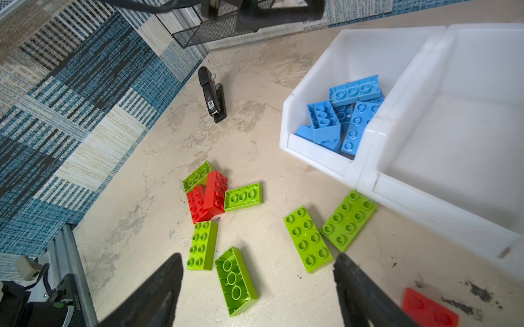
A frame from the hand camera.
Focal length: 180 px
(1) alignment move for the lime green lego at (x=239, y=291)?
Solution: 2.2 centimeters left and 14.5 centimeters down to line up with the lime green lego at (x=239, y=291).
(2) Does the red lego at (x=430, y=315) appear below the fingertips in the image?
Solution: Yes.
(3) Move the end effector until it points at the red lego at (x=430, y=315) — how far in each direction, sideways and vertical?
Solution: The move is 13.6 centimeters right and 7.9 centimeters down.
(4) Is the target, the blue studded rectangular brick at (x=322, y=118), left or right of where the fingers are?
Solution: Right, no doubt.
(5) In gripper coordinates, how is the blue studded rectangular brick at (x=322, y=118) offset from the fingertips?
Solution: In the end effector's own frame, reaching the blue studded rectangular brick at (x=322, y=118) takes a move of 8.6 centimeters right, 2.6 centimeters up and 17.5 centimeters forward.
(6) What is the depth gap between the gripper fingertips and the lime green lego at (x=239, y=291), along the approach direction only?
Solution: 7.2 centimeters along the approach axis.
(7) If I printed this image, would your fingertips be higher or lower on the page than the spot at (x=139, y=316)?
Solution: The fingertips are higher in the image.
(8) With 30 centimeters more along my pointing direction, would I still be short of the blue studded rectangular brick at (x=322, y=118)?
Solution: no
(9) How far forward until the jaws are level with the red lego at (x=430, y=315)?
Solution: Estimated 1.5 centimeters.
